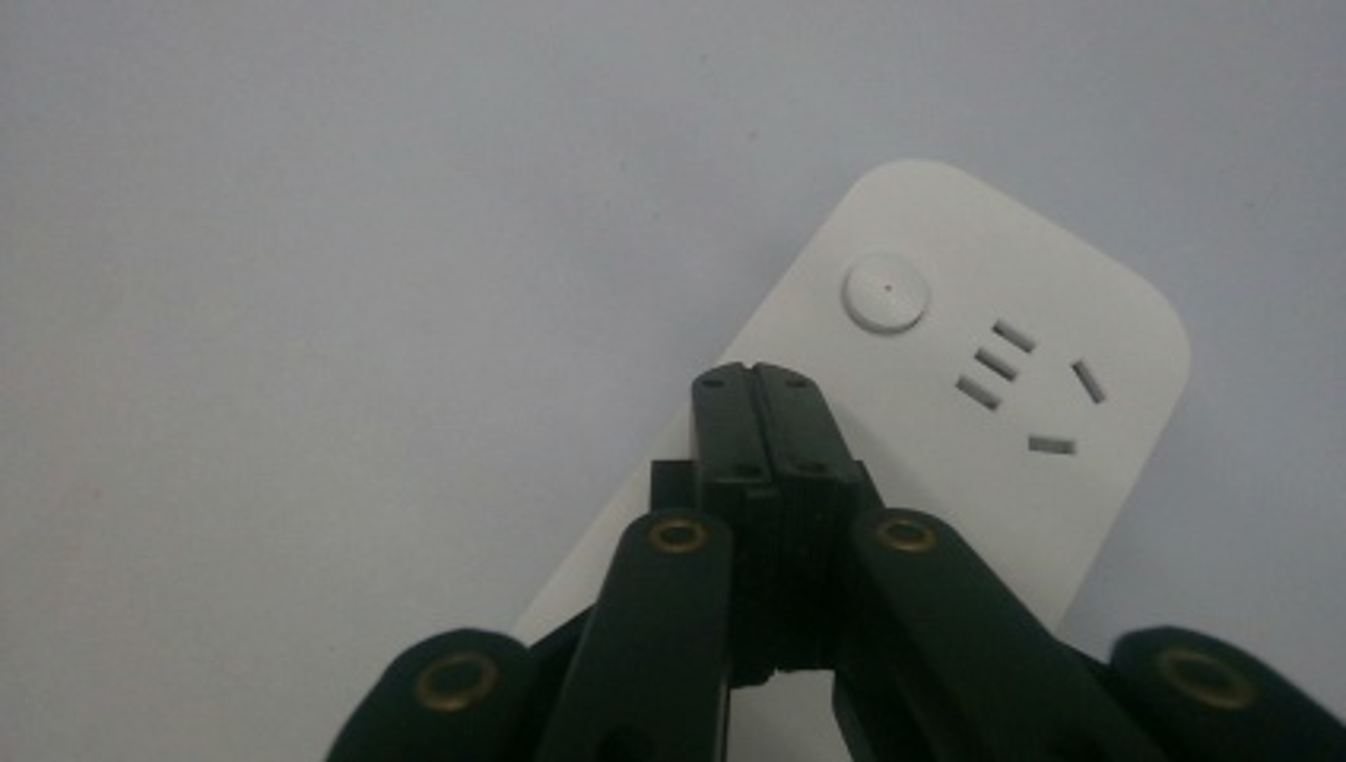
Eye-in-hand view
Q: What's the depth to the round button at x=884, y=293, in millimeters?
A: 118 mm
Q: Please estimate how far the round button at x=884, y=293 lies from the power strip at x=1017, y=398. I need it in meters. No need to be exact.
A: 0.03 m
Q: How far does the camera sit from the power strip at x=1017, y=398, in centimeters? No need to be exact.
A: 11 cm
